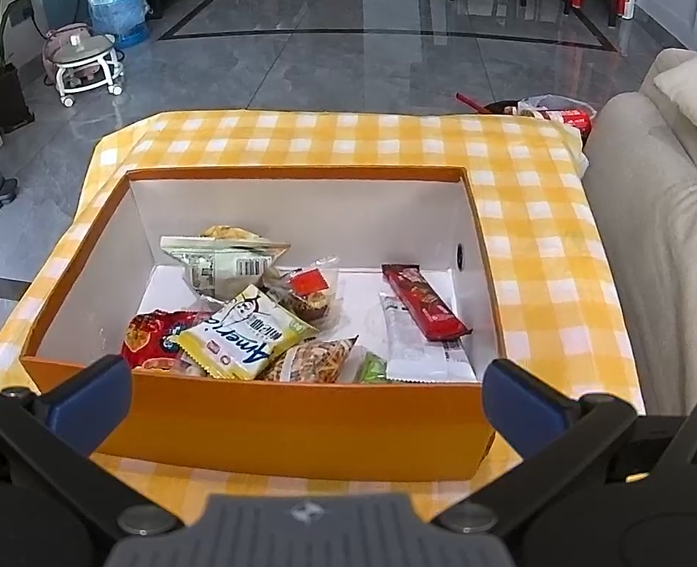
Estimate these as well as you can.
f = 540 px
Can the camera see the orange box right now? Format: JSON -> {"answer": true}
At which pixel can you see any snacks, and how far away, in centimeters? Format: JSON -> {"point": [245, 325], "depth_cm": 40.0}
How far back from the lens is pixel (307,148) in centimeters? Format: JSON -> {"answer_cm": 67.1}
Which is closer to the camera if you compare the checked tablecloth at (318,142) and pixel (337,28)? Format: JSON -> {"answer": "checked tablecloth at (318,142)"}
